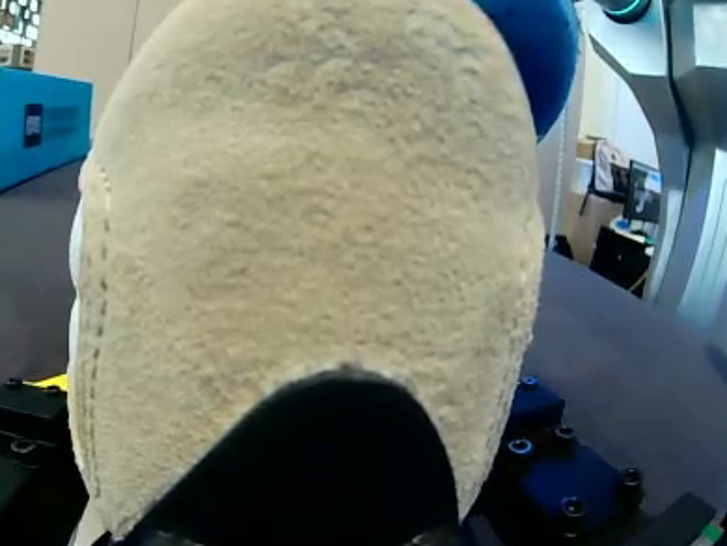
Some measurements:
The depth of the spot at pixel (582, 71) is 260 cm.
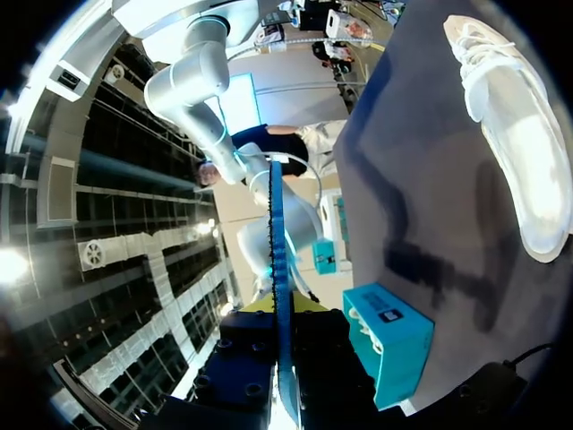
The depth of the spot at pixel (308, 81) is 200 cm.
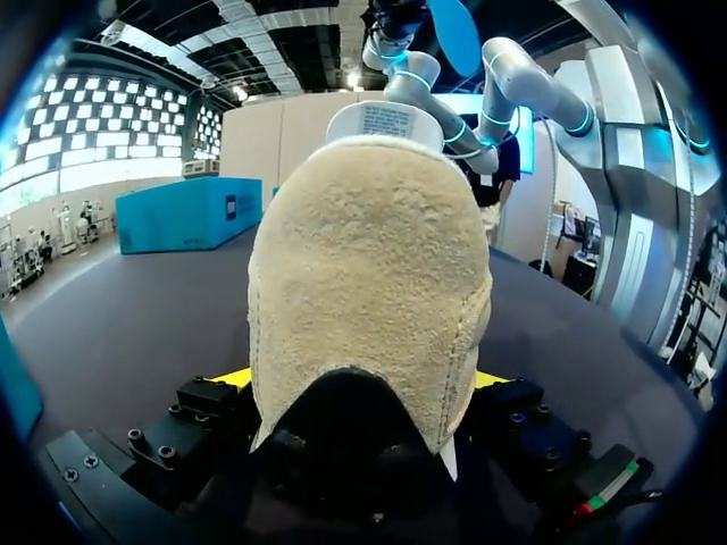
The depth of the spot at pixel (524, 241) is 226 cm.
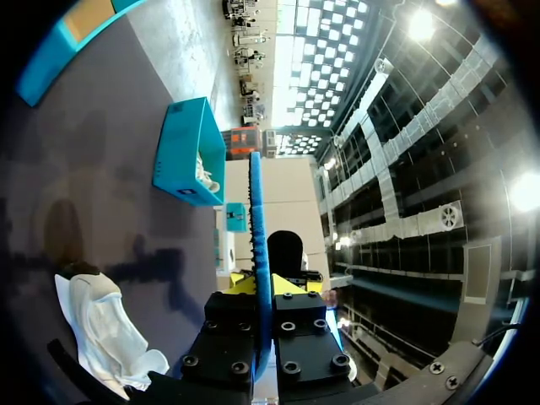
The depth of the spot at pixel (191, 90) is 233 cm.
